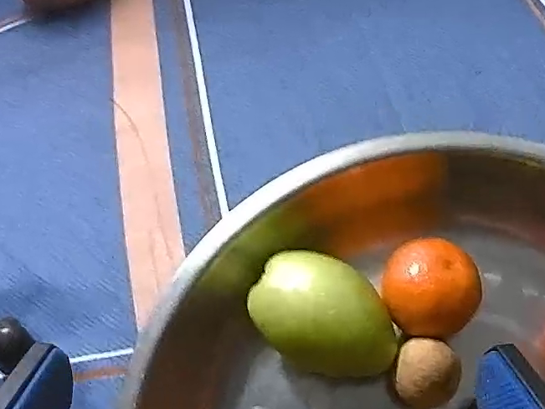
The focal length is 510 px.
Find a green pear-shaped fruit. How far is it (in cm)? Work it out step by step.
Location: (312, 304)
Endpoints: (264, 269), (387, 367)
Span in the image = √((387 − 264)² + (367 − 269)²) = 157 px
Actual span ≈ 5.3 cm
Depth = focal length × actual span / span in the image = 510 × 5.3 / 157 = 17.2 cm
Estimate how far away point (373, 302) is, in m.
0.163
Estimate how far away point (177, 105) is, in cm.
24.4
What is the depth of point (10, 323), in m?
0.184
